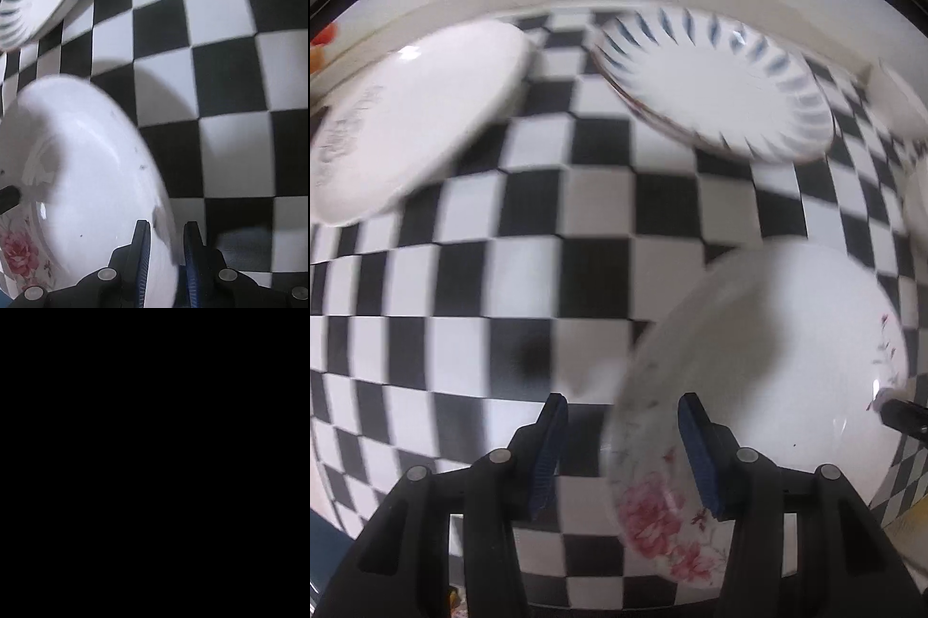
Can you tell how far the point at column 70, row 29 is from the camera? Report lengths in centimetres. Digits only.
19.4

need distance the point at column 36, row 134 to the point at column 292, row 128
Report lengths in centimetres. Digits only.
18.6

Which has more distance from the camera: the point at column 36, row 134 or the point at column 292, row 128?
point at column 36, row 134

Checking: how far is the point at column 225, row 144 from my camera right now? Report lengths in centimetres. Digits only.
13.3

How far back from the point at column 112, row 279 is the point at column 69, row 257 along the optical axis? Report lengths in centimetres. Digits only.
10.8

